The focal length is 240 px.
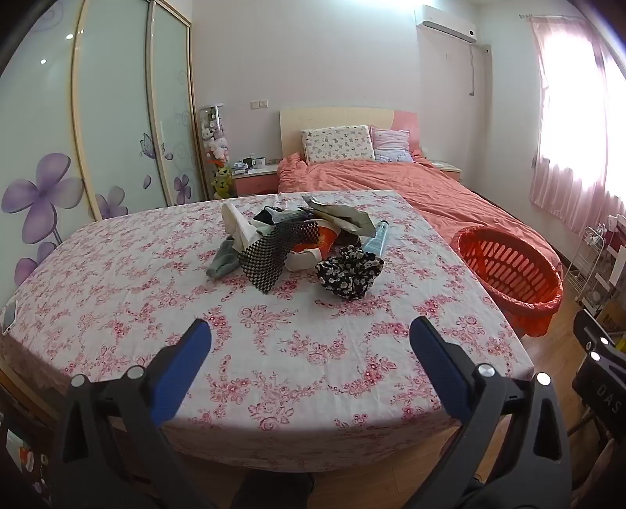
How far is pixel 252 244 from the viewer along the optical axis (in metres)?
0.353

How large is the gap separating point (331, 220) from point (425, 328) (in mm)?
290

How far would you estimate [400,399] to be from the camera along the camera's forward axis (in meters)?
0.182

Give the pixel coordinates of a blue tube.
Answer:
[376, 237]

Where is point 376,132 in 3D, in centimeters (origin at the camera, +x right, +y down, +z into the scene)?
(65.6, -124.3, 214.7)

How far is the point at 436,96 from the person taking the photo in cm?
207.4

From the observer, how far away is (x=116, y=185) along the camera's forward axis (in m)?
0.981

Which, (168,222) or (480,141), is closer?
(168,222)

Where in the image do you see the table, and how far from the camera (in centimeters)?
[157,313], 27.5 centimeters

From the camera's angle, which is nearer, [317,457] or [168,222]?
[317,457]

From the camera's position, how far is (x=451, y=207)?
1.224 m

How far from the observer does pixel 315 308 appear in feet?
0.953

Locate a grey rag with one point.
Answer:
(223, 259)

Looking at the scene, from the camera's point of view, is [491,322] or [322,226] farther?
[322,226]

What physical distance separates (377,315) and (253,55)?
2.605m

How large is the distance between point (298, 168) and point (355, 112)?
0.933 meters

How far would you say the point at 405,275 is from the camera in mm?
335

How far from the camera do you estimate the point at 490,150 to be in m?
2.239

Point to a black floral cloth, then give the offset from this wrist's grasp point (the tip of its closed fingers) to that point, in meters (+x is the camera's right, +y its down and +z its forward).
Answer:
(348, 274), offset (0.046, -0.012, 0.166)

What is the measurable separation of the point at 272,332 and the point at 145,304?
0.674 ft

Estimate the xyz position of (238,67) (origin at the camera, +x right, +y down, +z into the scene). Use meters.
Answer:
(-0.732, -1.880, 1.773)
